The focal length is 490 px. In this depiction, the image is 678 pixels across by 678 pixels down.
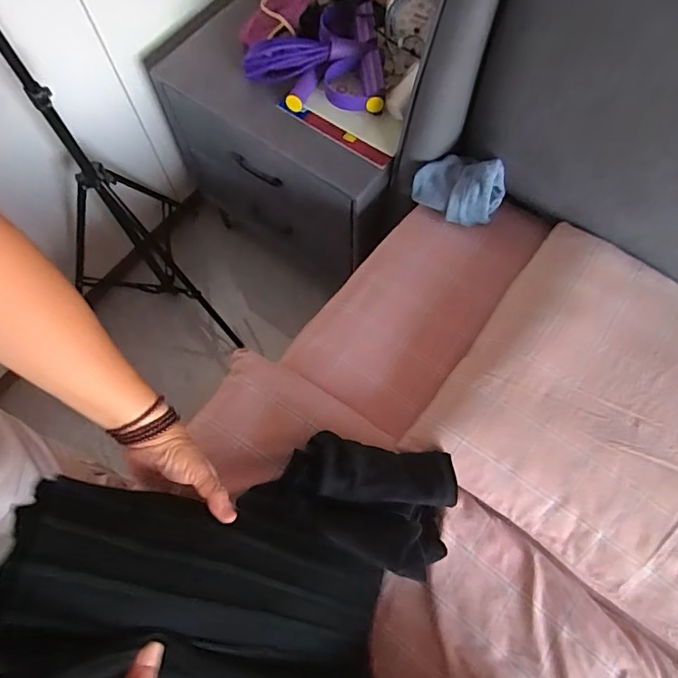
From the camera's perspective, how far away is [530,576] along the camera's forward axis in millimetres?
584

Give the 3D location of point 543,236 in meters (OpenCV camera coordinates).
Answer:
(0.319, -0.156, 0.779)

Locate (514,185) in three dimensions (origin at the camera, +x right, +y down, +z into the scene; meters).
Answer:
(0.277, -0.238, 0.796)

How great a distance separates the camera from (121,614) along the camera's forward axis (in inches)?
13.64

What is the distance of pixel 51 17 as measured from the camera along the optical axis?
92.1 centimetres

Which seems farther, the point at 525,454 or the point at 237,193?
the point at 237,193

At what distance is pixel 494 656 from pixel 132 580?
17.05 inches

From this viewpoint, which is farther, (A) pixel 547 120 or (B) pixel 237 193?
(B) pixel 237 193

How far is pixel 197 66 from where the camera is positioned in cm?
102.4

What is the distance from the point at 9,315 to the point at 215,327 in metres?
1.07

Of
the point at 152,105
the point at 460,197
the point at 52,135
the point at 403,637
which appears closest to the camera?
the point at 403,637

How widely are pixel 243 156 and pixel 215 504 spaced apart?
78.7cm

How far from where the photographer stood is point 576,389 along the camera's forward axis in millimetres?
623

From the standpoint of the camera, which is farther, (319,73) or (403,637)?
(319,73)

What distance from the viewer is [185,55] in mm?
1042

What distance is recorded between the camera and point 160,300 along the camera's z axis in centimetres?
136.2

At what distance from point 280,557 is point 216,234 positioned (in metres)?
1.16

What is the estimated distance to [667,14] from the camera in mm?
554

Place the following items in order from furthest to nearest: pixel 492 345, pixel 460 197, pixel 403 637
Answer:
pixel 460 197
pixel 492 345
pixel 403 637

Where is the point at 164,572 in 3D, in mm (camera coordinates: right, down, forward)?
(-140, 188, 375)

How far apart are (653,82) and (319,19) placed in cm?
64.0

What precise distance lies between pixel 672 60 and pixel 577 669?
2.303ft

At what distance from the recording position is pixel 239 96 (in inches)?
38.91
